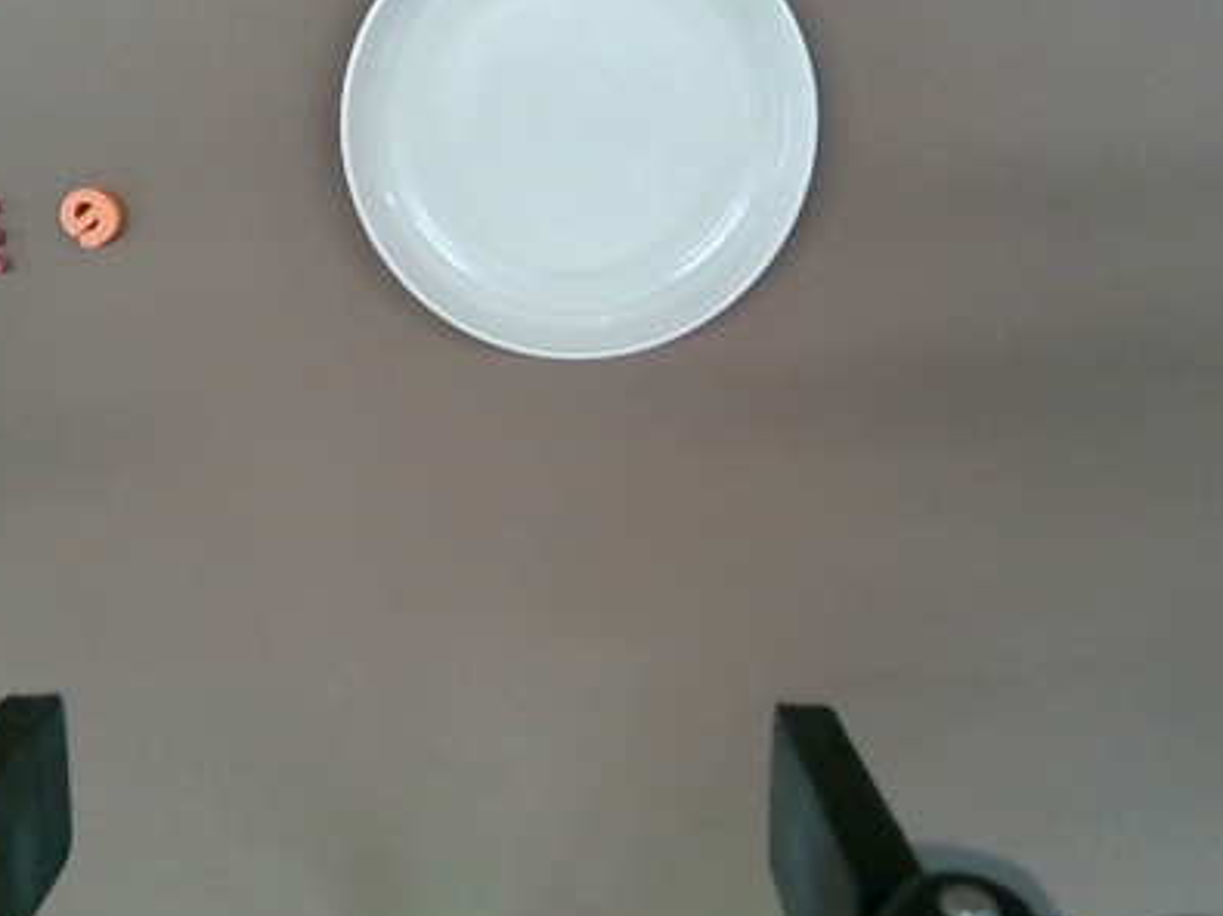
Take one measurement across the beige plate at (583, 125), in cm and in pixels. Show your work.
True size ≈ 20.1 cm
Edge pixels: (339, 123), (818, 123)
Size in the image = 818 - 339 = 479 px
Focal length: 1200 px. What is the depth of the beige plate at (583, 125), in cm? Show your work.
Distance from the camera = focal length × true size / size in the image = 1200 × 20.1 / 479 = 50.4 cm
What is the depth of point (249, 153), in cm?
53.3
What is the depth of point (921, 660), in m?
0.599
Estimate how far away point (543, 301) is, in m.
0.539
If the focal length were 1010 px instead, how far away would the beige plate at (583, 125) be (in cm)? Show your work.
Distance from the camera = focal length × true size / size in the image = 1010 × 20.1 / 479 = 42.4 cm
